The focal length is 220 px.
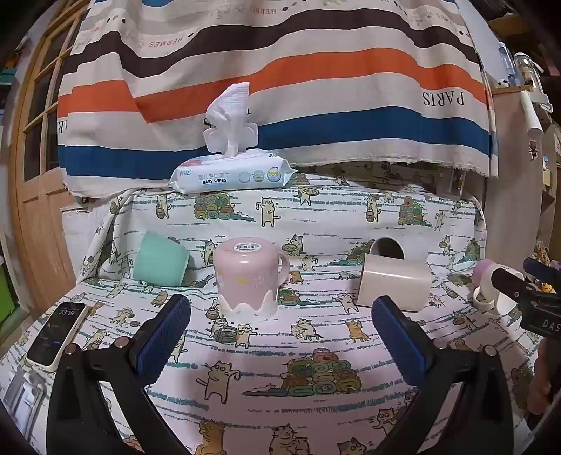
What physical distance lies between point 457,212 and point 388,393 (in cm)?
48.0

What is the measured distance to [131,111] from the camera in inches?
11.22

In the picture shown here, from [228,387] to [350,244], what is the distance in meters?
0.33

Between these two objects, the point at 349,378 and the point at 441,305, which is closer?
the point at 349,378

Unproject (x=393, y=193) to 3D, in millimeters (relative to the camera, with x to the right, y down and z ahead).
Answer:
(235, -82, 392)

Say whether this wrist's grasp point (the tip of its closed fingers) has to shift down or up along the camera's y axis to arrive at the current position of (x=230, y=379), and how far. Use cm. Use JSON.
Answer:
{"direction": "down", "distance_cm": 10.6}

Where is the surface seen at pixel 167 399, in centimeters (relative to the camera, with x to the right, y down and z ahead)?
(-10.2, 15.1, 13.3)

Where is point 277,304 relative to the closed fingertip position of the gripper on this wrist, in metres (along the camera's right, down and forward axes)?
(-0.002, 0.067, 0.169)

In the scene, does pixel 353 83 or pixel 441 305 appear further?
pixel 353 83

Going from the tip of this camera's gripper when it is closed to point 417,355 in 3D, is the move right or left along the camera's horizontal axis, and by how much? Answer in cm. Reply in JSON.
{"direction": "right", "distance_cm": 5.0}

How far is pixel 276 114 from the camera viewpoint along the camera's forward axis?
0.39 meters

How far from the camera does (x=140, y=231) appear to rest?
369 mm

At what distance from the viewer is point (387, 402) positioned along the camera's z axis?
0.433ft

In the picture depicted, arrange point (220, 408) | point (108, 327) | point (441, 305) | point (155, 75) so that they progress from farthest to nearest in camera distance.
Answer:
point (155, 75) → point (441, 305) → point (108, 327) → point (220, 408)

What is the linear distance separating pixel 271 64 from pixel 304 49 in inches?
2.99

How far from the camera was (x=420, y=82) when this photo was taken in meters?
0.32

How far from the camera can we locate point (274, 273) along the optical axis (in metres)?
0.26

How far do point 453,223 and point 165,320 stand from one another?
592 mm

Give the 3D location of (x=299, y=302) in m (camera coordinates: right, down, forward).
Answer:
(0.030, 0.101, 0.302)

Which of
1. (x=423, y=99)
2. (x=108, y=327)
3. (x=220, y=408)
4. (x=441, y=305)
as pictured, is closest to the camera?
(x=220, y=408)

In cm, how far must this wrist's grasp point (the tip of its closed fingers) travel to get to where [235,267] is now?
11.7

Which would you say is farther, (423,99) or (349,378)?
(423,99)

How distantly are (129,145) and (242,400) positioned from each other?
0.45 m

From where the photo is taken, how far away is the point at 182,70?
289mm

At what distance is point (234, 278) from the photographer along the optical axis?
9.41 inches

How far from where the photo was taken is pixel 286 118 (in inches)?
15.47

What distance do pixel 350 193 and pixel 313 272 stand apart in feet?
0.53
